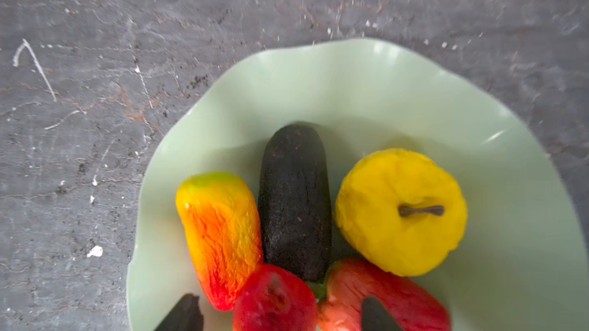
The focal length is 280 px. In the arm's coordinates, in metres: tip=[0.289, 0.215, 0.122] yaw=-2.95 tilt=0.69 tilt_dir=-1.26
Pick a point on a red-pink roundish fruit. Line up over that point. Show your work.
Red-pink roundish fruit: at (413, 309)
Going straight down, the gripper lands at: (290, 285)
Error right in the image ≈ 0.064 m
Error up in the image ≈ -0.020 m
Image right, in the arm's axes = (cos(yaw), sin(yaw)) = (cos(-2.95), sin(-2.95)) = (-0.982, -0.190)
Image up, in the arm's axes = (-sin(yaw), cos(yaw)) = (0.190, -0.982)
Move = error right × image right + error up × image up = 0.064 × (-0.982, -0.190) + (-0.020) × (0.190, -0.982) = (-0.067, 0.007) m
New position = tip + move = (0.289, 0.215) + (-0.067, 0.007) = (0.222, 0.222) m
Length of the move = √((-0.067)² + 0.007²) = 0.067 m
Lined up already (within 0.02 m)? 0.067 ≥ 0.02, so no
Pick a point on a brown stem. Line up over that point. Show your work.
Brown stem: at (401, 211)
Going straight down, the gripper lands at: (290, 285)
Error right in the image ≈ 0.057 m
Error up in the image ≈ 0.030 m
Image right, in the arm's axes = (cos(yaw), sin(yaw)) = (cos(-2.95), sin(-2.95)) = (-0.982, -0.190)
Image up, in the arm's axes = (-sin(yaw), cos(yaw)) = (0.190, -0.982)
Move = error right × image right + error up × image up = 0.057 × (-0.982, -0.190) + 0.030 × (0.190, -0.982) = (-0.050, -0.040) m
New position = tip + move = (0.289, 0.215) + (-0.050, -0.040) = (0.239, 0.175) m
Length of the move = √((-0.050)² + (-0.040)²) = 0.064 m
Lined up already (within 0.02 m)? 0.064 ≥ 0.02, so no
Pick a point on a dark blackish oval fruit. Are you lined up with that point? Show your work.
Dark blackish oval fruit: at (295, 203)
Going straight down, the gripper lands at: (290, 285)
Error right in the image ≈ 0.002 m
Error up in the image ≈ 0.034 m
Image right, in the arm's axes = (cos(yaw), sin(yaw)) = (cos(-2.95), sin(-2.95)) = (-0.982, -0.190)
Image up, in the arm's axes = (-sin(yaw), cos(yaw)) = (0.190, -0.982)
Move = error right × image right + error up × image up = 0.002 × (-0.982, -0.190) + 0.034 × (0.190, -0.982) = (0.004, -0.034) m
New position = tip + move = (0.289, 0.215) + (0.004, -0.034) = (0.293, 0.181) m
Length of the move = √(0.004² + (-0.034)²) = 0.034 m
Lined up (within 0.02 m)? 0.034 ≥ 0.02, so no
